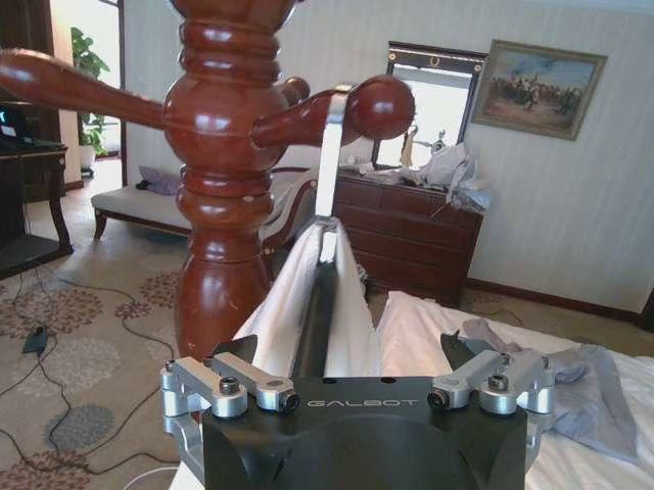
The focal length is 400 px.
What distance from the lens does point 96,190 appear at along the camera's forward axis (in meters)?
4.366

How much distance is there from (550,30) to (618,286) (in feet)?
6.705

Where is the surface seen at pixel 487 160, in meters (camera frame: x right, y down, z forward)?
(1.248, -0.705, 3.145)

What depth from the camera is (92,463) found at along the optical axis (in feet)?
4.776

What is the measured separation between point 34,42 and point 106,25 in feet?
3.652

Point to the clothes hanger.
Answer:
(316, 317)

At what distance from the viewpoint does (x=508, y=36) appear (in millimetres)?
2852

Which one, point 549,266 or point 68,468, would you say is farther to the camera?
point 549,266

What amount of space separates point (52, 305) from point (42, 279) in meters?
0.357

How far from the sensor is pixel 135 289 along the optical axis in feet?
8.636

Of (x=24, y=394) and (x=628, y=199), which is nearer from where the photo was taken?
(x=24, y=394)

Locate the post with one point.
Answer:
(220,174)

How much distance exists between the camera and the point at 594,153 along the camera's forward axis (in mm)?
2985

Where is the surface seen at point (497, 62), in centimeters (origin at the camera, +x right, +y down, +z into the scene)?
(122.7, -136.8, 291.1)

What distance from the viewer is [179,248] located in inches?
130.65

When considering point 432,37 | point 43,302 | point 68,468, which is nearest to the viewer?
point 68,468

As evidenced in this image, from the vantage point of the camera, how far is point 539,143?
3.036 m

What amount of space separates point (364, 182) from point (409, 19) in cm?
123.9

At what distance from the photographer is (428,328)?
1511 millimetres
